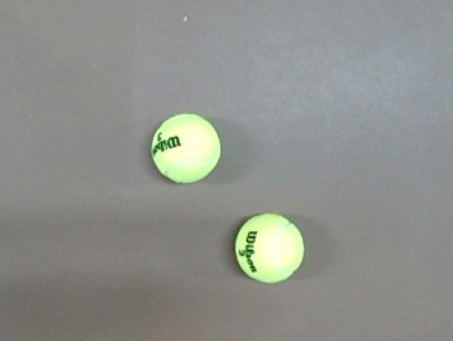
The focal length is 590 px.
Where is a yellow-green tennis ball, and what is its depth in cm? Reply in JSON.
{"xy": [187, 148], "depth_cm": 55.9}
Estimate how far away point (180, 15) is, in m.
0.614
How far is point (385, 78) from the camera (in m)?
0.610
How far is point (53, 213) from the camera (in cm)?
63.4
